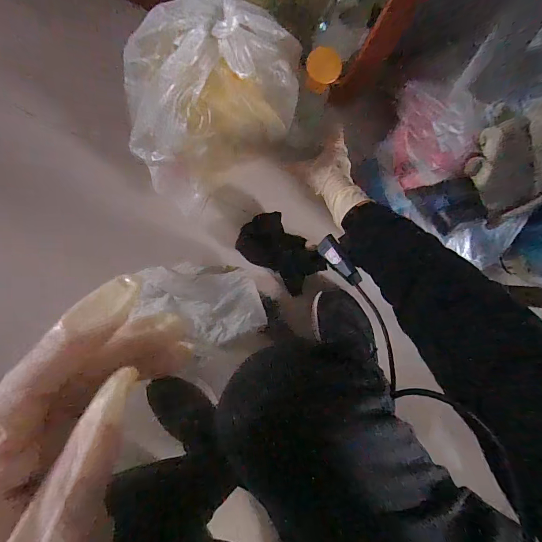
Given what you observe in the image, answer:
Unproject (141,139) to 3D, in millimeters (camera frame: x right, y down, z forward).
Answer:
(-180, -183, 487)

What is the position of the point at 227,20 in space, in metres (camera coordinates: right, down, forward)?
(-0.045, -0.259, 0.362)

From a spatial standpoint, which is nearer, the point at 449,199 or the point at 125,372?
the point at 125,372

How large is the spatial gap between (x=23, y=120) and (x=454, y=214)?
38.70 inches

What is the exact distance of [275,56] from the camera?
16.50 inches

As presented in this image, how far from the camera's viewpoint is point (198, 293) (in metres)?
0.561

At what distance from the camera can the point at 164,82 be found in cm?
42.4

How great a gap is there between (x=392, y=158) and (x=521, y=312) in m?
0.329

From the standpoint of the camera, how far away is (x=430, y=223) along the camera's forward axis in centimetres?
53.1

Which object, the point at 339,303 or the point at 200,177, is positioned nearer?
the point at 200,177

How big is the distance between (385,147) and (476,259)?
0.239m

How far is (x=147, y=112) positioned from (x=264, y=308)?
1.132 ft

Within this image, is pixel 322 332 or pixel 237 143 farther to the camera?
pixel 322 332

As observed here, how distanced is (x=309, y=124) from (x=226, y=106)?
13.8 centimetres

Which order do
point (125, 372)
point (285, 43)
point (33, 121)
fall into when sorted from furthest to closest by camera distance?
point (33, 121) → point (285, 43) → point (125, 372)

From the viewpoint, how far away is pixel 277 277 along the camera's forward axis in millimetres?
625

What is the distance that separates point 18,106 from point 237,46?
749 mm

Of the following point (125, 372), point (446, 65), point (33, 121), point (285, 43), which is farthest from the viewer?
point (33, 121)

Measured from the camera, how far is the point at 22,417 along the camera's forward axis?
0.133 metres

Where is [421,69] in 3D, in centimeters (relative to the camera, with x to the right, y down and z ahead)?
(20.8, -27.9, 48.6)

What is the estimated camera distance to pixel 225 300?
0.566m

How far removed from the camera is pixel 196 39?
15.18 inches

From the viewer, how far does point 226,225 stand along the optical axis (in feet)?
2.015
